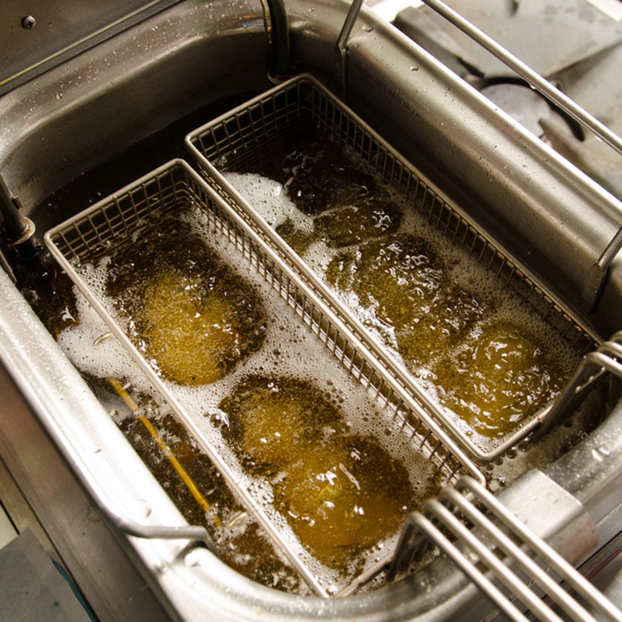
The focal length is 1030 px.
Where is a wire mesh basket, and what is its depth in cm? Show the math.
Pixel: (290, 299)
Opposite edges: (116, 194), (396, 536)
Size in pixels = sqrt((396 - 116)^2 + (536 - 194)^2) = 442 px
Real size: about 27.0 cm
Depth = focal length * real size / size in pixels = 1030 * 27.0 / 442 = 62.9 cm
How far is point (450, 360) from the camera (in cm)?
63.7
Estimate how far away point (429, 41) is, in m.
0.72
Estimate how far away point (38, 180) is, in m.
0.65
